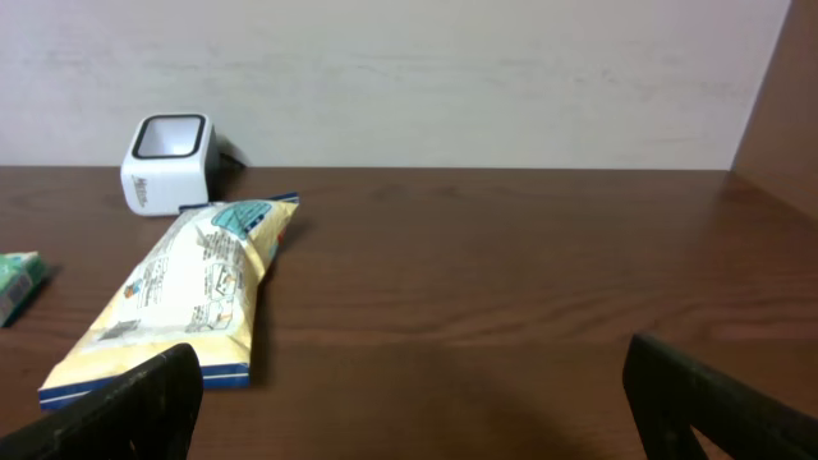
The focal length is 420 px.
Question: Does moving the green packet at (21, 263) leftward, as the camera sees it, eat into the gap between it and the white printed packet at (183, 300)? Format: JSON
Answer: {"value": "no"}

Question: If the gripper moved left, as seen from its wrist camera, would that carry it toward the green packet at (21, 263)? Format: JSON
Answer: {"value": "yes"}

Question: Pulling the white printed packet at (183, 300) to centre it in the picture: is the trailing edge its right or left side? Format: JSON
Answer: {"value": "left"}

